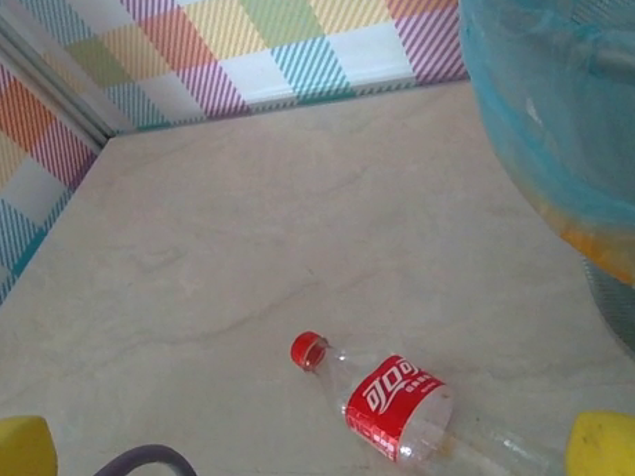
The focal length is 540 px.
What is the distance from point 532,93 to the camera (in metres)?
0.188

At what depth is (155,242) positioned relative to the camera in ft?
2.290

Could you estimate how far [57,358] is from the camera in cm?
65.0

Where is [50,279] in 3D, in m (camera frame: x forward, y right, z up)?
(0.761, -0.382, -0.059)

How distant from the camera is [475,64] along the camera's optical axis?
0.221 m

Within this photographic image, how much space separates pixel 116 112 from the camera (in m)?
0.926

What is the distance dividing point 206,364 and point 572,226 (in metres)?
0.406

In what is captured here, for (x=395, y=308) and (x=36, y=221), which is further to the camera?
(x=36, y=221)

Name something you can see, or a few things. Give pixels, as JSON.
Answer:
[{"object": "purple cable", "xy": [148, 454]}]

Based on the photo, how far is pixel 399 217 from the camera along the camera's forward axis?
1.767 ft

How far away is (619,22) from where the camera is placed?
316 mm

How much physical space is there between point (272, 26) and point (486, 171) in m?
0.327

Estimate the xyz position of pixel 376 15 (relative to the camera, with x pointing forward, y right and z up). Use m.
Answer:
(0.609, 0.066, 0.250)

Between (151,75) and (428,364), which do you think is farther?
(151,75)

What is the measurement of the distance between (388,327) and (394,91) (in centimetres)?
34.7

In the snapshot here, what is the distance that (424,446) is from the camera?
15.55 inches

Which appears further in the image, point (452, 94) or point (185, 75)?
point (185, 75)

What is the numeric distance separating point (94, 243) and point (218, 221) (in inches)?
8.71
